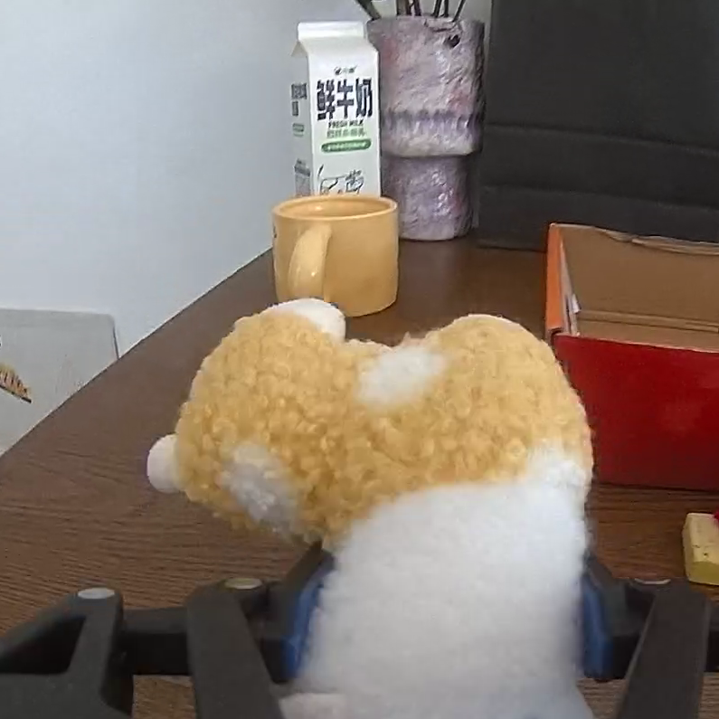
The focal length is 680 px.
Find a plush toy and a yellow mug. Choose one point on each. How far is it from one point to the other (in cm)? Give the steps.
Plush toy: at (436, 460), depth: about 12.2 cm
Yellow mug: at (335, 248), depth: about 46.3 cm
Difference in the image plane: about 13.5 cm
Depth difference = 46.3 - 12.2 = 34.1 cm
Distance = sqrt(difference in the image plane^2 + depth difference^2) = sqrt(13.5^2 + 34.1^2) = 36.7 cm
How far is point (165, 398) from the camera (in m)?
0.37
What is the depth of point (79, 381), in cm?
99.8
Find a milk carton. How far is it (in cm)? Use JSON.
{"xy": [335, 61], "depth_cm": 58.9}
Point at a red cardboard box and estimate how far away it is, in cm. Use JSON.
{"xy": [703, 358], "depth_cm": 26.4}
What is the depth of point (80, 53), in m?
0.77
